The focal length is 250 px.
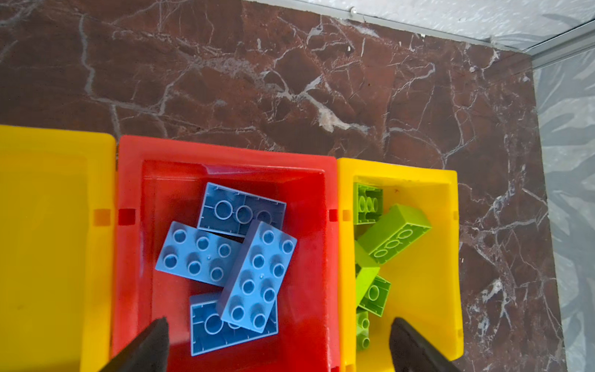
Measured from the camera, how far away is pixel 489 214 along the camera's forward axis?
0.379 meters

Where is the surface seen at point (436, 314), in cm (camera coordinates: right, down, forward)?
(12.0, 10.4, 22.3)

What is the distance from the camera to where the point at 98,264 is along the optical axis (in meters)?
0.101

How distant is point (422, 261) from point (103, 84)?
292mm

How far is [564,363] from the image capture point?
455 mm

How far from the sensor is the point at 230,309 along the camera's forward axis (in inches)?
6.02

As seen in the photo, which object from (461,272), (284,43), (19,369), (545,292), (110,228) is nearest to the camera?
(110,228)

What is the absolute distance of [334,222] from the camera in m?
0.159

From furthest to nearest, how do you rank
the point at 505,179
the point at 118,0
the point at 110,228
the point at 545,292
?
the point at 545,292
the point at 505,179
the point at 118,0
the point at 110,228

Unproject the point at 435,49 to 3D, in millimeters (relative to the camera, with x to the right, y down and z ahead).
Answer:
(177, -165, 341)

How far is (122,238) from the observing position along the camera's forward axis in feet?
0.343

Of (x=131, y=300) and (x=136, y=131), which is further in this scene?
(x=136, y=131)

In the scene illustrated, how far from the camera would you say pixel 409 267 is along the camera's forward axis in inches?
9.65

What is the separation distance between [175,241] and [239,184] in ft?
0.202

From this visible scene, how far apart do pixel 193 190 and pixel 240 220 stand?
44 millimetres

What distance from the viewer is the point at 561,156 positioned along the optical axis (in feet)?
1.596

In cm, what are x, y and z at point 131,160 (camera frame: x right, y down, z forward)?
(-7.6, -1.1, 10.8)

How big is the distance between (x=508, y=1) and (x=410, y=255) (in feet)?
1.119

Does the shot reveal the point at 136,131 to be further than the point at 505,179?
No

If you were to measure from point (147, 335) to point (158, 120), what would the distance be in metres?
0.152

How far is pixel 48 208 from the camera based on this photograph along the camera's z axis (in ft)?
0.484

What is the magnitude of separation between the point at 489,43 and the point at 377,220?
13.90 inches

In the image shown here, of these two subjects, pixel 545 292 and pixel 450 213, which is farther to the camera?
pixel 545 292
